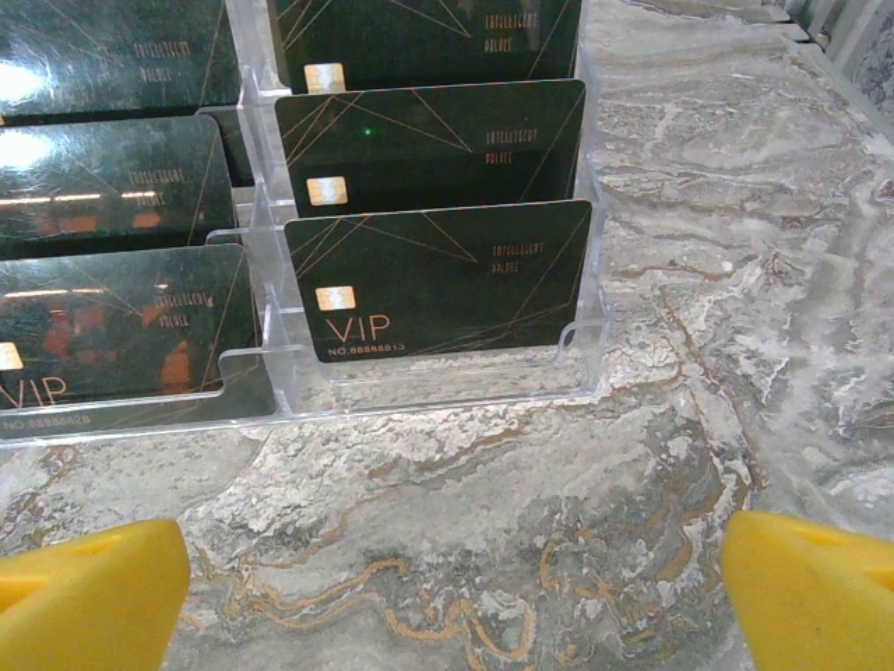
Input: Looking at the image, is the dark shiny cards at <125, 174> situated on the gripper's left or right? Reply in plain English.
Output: With respect to the fingers, the dark shiny cards at <125, 174> is located on the left.
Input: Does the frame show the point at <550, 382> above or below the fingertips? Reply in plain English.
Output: In the frame, the point at <550, 382> is above the fingertips.
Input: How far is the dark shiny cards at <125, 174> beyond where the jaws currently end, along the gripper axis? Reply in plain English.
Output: Projected onto the approach axis, the distance from the fingertips to the dark shiny cards at <125, 174> comes to 8.3 centimetres.
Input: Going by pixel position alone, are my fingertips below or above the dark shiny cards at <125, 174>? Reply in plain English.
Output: In the 2D image, the fingertips are below the dark shiny cards at <125, 174>.
